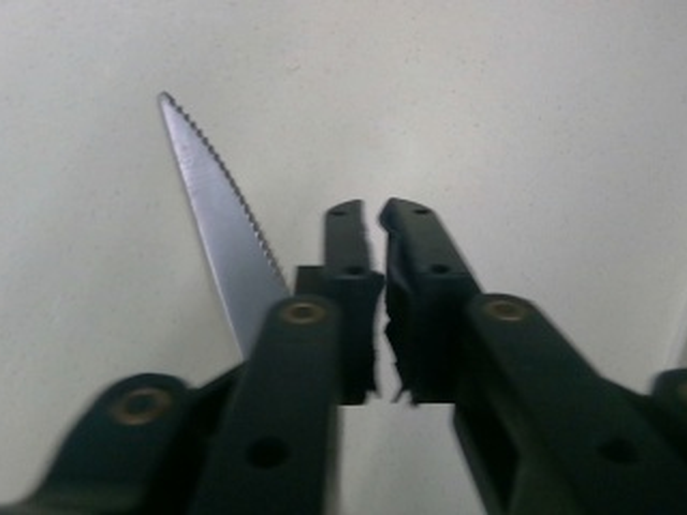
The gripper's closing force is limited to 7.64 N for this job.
**Question:** Say the depth of pixel column 157, row 108.
**Answer:** 137 millimetres

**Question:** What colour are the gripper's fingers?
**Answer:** The gripper's fingers are black.

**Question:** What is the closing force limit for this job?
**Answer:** 7.64 N

**Question:** How far from the knife seen at column 215, row 209 is pixel column 159, row 99?
**Answer:** 37 millimetres

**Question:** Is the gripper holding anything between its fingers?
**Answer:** No, nothing

**Question:** Estimate the distance from the camera to pixel column 387, row 383.
**Answer:** 143 millimetres

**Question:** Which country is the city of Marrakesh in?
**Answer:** Marrakesh is in Morocco.

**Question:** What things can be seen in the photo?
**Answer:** A serrated blade, a pale surface and the gripper

**Question:** Find the depth of the knife seen at column 215, row 209.
**Answer:** 138 millimetres

